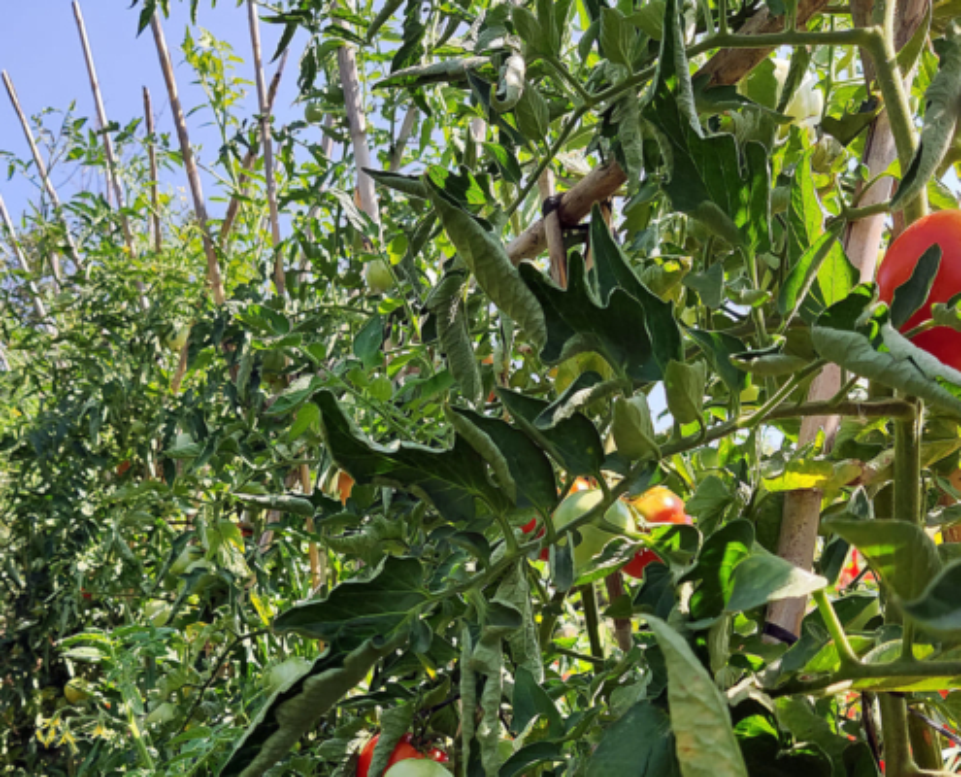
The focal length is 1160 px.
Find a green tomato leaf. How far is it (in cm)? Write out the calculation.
Position in the image: (892, 552)
Edges: (828, 519), (932, 575)
Span in the image = sqrt((932 - 828)^2 + (575 - 519)^2) = 118 px
Physical span ≈ 5.1 cm
Distance = focal length * physical span / span in the image = 1160 * 5.1 / 118 = 50.1 cm
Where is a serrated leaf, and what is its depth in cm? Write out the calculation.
Position in the image: (410, 465)
Edges: (321, 428), (507, 506)
Span in the image = sqrt((507 - 321)^2 + (506 - 428)^2) = 202 px
Physical span ≈ 10.6 cm
Distance = focal length * physical span / span in the image = 1160 * 10.6 / 202 = 60.9 cm
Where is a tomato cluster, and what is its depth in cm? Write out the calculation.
Position in the image: (616, 519)
Edges: (525, 533), (686, 513)
Span in the image = sqrt((686 - 525)^2 + (533 - 513)^2) = 162 px
Physical span ≈ 11.9 cm
Distance = focal length * physical span / span in the image = 1160 * 11.9 / 162 = 85.2 cm
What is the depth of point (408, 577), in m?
0.636
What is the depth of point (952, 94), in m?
0.613
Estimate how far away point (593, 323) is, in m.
0.588
